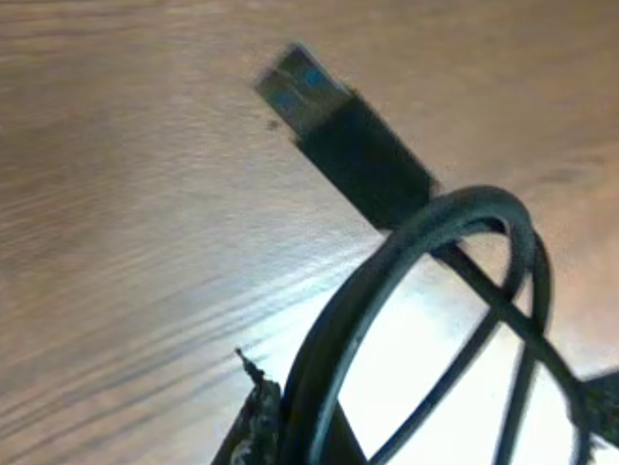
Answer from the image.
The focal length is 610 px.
Between the spot at (285, 345) and the spot at (36, 416), what's the distance, in millimeters? 122
Do you think the spot at (371, 12) or the spot at (36, 416) is closer to the camera? spot at (36, 416)
how far the spot at (121, 51) from the spot at (463, 44)
Report lengths in millimeters. 227
How far would I have to move to get from the spot at (574, 313) to the spot at (63, 0) in a straight line, in millimeters? 416
How far into the scene is the spot at (463, 44), counting from the camera, in millimeters? 390
Which is nearer in depth, the spot at (574, 313) or the spot at (285, 345)? spot at (285, 345)
how about the spot at (63, 0), is it farther than 500 millimeters from the camera
Yes or no? No.
Please report the distance between the lens and the spot at (121, 51). Report lengths in millimeters. 262
